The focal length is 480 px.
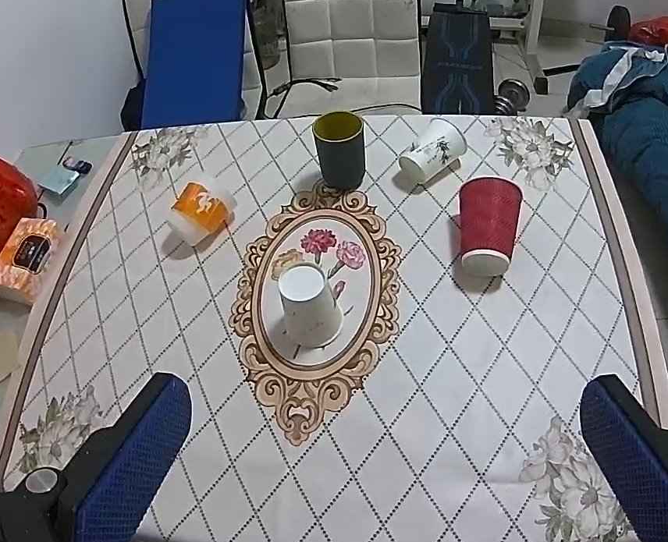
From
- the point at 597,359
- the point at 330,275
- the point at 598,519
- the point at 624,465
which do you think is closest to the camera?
the point at 624,465

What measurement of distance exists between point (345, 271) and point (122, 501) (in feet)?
1.795

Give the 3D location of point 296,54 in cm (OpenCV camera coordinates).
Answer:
(-12.1, -64.2, 133.1)

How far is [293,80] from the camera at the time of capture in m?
1.392

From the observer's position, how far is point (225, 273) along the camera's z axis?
645 mm

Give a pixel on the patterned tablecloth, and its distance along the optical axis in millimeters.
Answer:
[466,375], 524 millimeters

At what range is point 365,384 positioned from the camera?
0.535 metres

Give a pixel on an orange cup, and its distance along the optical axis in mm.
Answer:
[202, 209], 636 mm

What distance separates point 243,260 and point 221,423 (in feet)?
0.749

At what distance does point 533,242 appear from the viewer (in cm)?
61.4

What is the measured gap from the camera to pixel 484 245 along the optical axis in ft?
1.809

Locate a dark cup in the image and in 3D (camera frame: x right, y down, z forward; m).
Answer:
[339, 149], at (0.006, -0.163, 0.633)

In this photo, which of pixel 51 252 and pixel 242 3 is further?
pixel 242 3

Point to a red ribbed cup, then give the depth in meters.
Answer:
(489, 227), 0.557 meters

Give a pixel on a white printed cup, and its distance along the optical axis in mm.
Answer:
(432, 154), 657 mm

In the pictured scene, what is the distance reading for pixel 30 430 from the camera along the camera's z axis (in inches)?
21.12

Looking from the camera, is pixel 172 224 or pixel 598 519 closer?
pixel 598 519

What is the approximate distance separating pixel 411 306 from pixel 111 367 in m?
0.400

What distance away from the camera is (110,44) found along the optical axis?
1.180m

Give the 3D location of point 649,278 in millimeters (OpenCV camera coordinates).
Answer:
(1018, 40, 1321)

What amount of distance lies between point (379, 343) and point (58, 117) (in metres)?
0.991

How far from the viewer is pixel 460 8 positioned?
1995 mm
